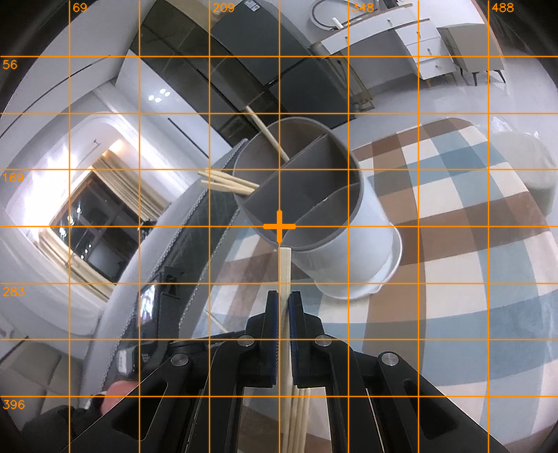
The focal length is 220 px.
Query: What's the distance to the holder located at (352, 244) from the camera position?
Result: 16.4cm
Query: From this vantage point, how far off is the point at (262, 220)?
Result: 20.8cm
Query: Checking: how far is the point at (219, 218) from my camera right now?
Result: 87.9cm
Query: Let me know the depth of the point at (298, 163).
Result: 18.8cm
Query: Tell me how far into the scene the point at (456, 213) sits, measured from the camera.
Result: 19.3cm
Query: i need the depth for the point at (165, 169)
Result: 237.7cm
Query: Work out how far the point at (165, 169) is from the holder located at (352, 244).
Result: 289.2cm
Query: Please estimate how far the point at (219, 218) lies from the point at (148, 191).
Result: 381.2cm
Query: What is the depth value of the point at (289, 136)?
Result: 20.1cm
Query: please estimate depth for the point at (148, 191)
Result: 362.7cm
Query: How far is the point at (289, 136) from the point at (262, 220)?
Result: 9.1cm
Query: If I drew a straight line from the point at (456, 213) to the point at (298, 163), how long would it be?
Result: 19.4cm
